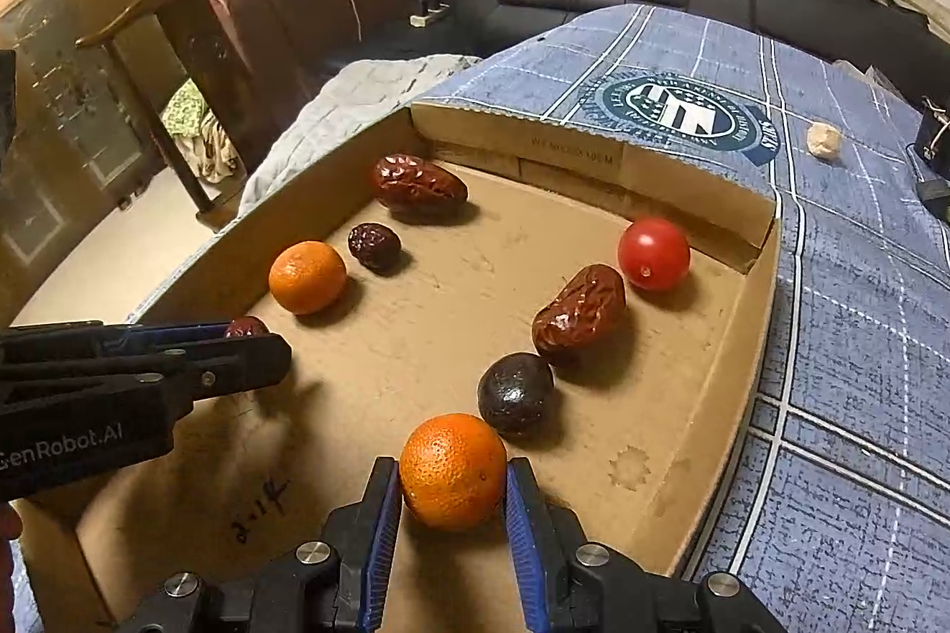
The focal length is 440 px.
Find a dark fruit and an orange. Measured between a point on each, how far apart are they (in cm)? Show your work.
Dark fruit: pixel (515, 392), depth ≈ 12.8 cm
Orange: pixel (454, 471), depth ≈ 10.8 cm
Difference across the image ≈ 2.6 cm
Depth difference = 12.8 − 10.8 = 2.0 cm
Distance = √(difference across the image² + depth difference²) = √(2.6² + 2.0²) = 3.3 cm
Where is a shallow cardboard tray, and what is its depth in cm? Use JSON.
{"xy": [723, 394], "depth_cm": 11.5}
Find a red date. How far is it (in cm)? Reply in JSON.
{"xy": [580, 312], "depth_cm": 13.3}
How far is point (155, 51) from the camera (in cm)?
180.2
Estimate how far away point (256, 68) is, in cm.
74.8
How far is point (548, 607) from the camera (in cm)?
6.8
